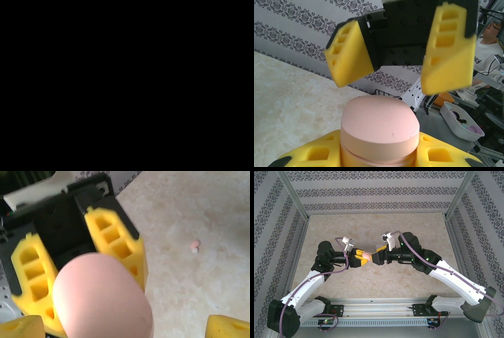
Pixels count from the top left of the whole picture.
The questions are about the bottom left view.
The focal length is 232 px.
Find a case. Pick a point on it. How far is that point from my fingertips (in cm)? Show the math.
Where the fingertips would meet: at (125, 326), depth: about 9.3 cm
Case: at (103, 310), depth: about 10.1 cm
Forward = object depth - fingertip depth = 10.1 - 9.3 = 0.8 cm
Right of the fingertips: about -1.0 cm
Down from the fingertips: about -0.4 cm
Straight-line distance = sqrt(forward^2 + right^2 + down^2) = sqrt(0.8^2 + (-1.0)^2 + (-0.4)^2) = 1.3 cm
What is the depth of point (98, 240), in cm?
14.5
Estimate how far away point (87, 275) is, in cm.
11.5
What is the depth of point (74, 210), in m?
0.17
